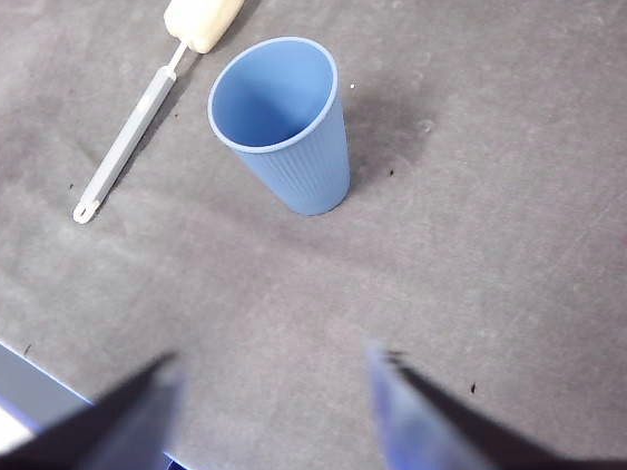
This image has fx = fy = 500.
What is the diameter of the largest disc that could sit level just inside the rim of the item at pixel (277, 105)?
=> 7.7 centimetres
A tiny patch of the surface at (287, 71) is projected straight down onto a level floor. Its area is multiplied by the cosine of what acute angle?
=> 88°
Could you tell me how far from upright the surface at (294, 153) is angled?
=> 5°
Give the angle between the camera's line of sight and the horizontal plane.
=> 61°
